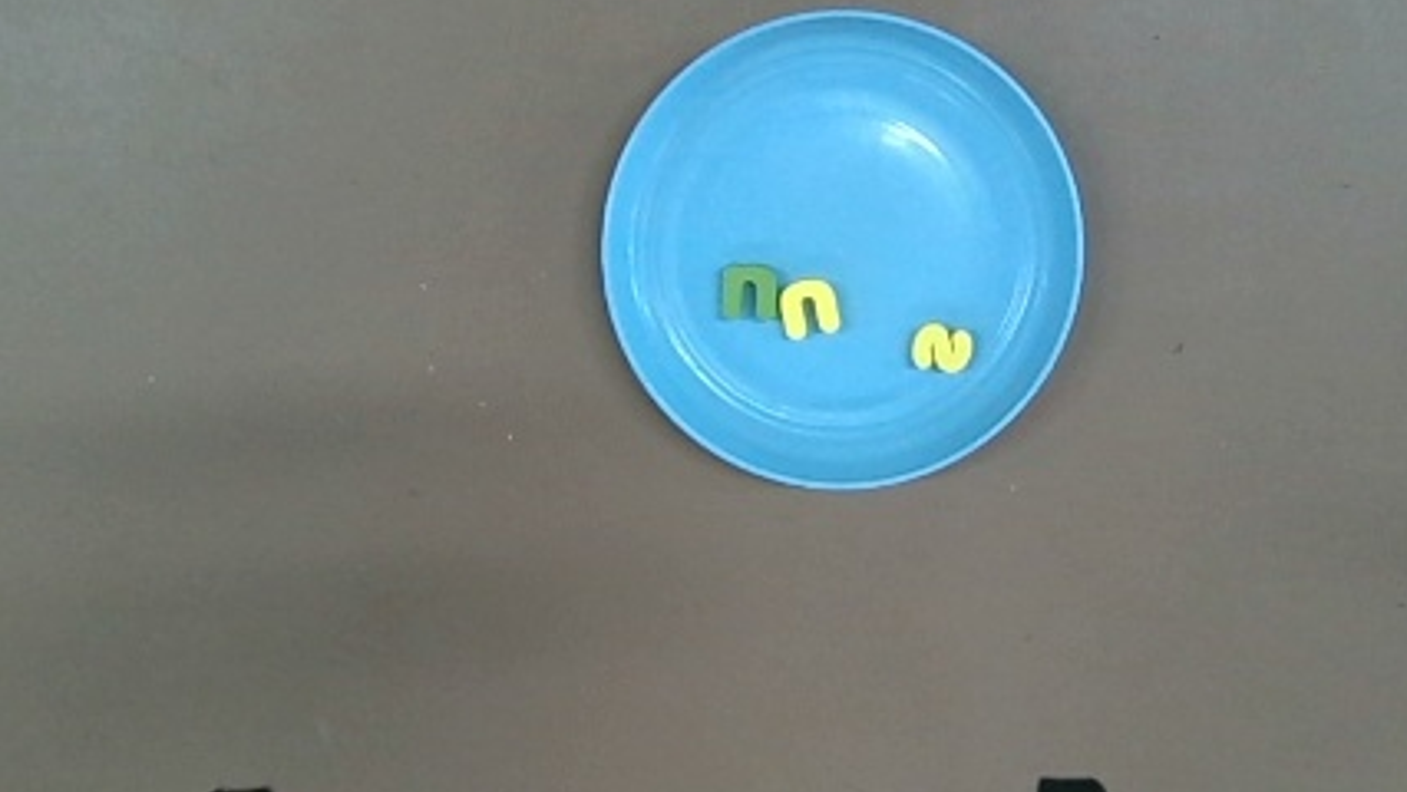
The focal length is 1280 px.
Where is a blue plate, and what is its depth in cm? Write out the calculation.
Location: (850, 150)
Endpoints: (673, 419), (1012, 80)
Apparent span = √((1012 − 673)² + (419 − 80)²) = 479 px
Real span ≈ 19.8 cm
Depth = focal length × real span ÷ apparent span = 1280 × 19.8 ÷ 479 = 52.9 cm
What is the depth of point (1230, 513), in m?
0.56
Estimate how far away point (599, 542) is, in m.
0.57
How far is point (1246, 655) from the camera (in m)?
0.57
